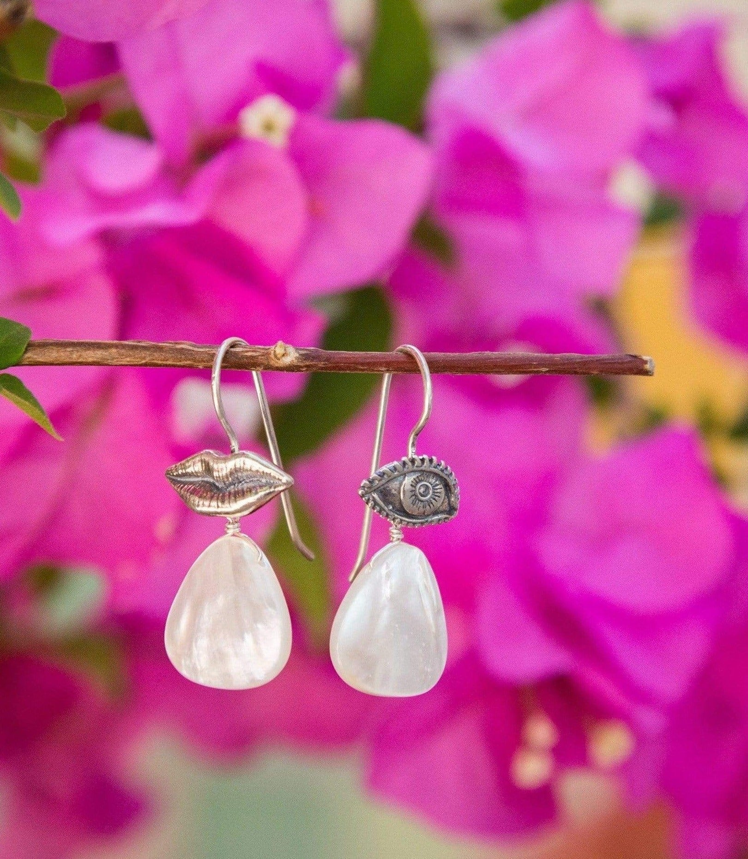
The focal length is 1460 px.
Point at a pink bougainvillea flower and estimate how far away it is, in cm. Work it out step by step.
Location: (618, 582)
Edge pixels: (566, 677), (695, 440)
Size in the image = √((695 − 566)² + (677 − 440)²) = 270 px
Real size ≈ 4.5 cm
Depth = focal length × real size ÷ size in the image = 1460 × 4.5 ÷ 270 = 24.3 cm
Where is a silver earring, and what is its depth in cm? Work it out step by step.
Location: (233, 566)
Edge pixels: (228, 687), (236, 337)
Size in the image = √((236 − 228)² + (687 − 337)²) = 350 px
Real size ≈ 4.1 cm
Depth = focal length × real size ÷ size in the image = 1460 × 4.1 ÷ 350 = 17.1 cm
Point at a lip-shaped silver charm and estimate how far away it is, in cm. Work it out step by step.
Location: (226, 482)
Edge pixels: (166, 478), (293, 484)
Size in the image = √((293 − 166)² + (484 − 478)²) = 127 px
Real size ≈ 1.5 cm
Depth = focal length × real size ÷ size in the image = 1460 × 1.5 ÷ 127 = 17.2 cm
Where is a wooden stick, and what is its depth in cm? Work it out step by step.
Location: (319, 357)
Edge pixels: (23, 353), (650, 366)
Size in the image = √((650 − 23)² + (366 − 353)²) = 627 px
Real size ≈ 7.2 cm
Depth = focal length × real size ÷ size in the image = 1460 × 7.2 ÷ 627 = 16.8 cm
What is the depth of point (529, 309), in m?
0.254
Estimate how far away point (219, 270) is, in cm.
19.9
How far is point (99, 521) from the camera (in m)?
0.210
